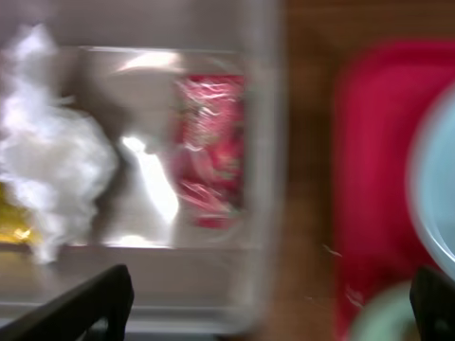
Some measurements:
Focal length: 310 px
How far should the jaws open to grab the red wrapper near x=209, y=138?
Maybe 0.045m.

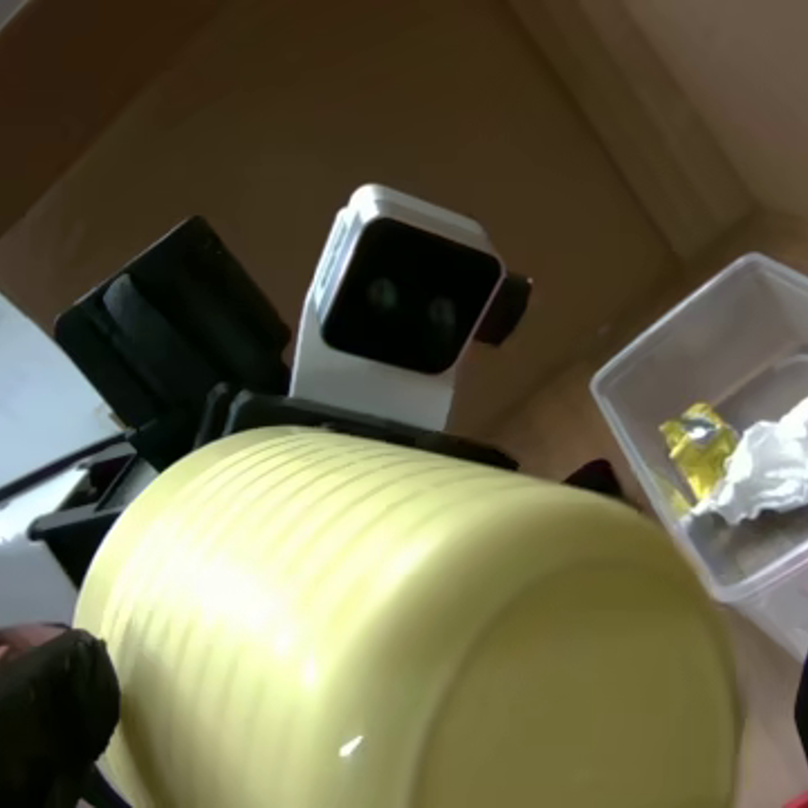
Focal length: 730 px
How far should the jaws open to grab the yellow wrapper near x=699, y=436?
Maybe 0.052m.

